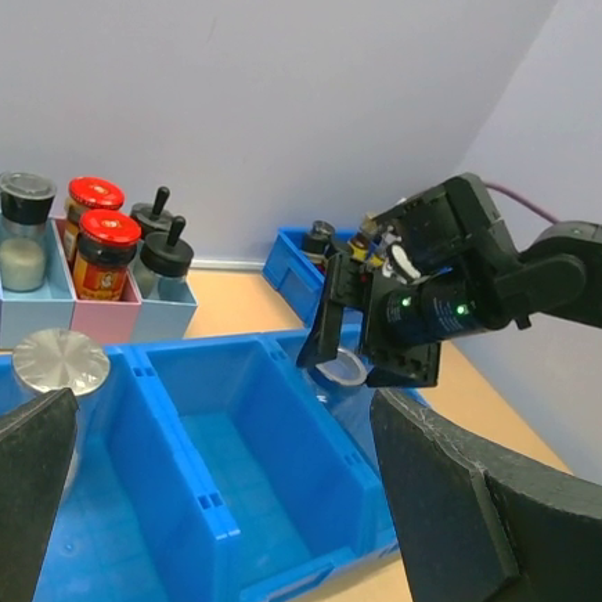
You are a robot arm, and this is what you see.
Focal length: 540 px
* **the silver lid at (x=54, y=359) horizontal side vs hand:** left
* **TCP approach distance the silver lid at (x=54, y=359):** 15.2 cm
